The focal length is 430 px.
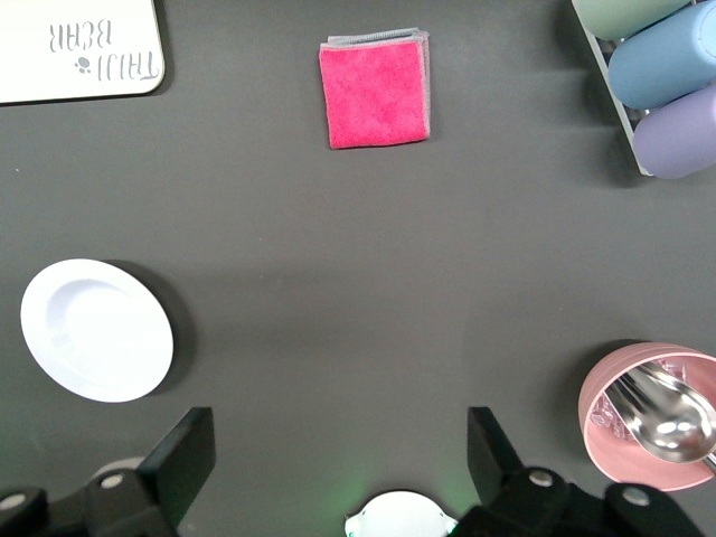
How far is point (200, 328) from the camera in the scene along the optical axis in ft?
2.059

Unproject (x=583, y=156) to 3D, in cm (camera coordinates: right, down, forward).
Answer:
(26.5, -13.7, 51.6)

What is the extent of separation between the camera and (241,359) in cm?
63.6

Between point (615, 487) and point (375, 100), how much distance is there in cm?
47.4

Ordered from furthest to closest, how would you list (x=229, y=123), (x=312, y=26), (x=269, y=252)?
(x=269, y=252) → (x=229, y=123) → (x=312, y=26)

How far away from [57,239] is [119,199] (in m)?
0.118

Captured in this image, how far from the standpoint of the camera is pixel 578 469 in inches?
25.19

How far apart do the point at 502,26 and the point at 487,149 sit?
13.4cm

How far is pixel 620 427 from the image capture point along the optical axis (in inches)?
22.97

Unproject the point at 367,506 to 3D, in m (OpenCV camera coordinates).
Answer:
(0.009, 0.376, 0.685)

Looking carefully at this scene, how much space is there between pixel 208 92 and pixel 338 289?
0.297m

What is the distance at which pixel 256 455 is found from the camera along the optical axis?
68.3cm

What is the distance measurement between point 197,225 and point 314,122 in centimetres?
21.0

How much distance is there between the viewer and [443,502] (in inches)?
26.67

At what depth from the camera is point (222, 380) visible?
0.649 metres

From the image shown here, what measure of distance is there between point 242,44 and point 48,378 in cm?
58.7

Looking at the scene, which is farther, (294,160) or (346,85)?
(294,160)

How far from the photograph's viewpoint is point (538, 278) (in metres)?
0.563

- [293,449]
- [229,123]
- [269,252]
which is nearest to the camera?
[229,123]

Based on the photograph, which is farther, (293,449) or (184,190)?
(293,449)

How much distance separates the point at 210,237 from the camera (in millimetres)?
585

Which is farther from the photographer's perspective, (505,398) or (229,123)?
(505,398)

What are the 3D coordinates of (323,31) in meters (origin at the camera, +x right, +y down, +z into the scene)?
(-0.044, -0.276, 0.499)
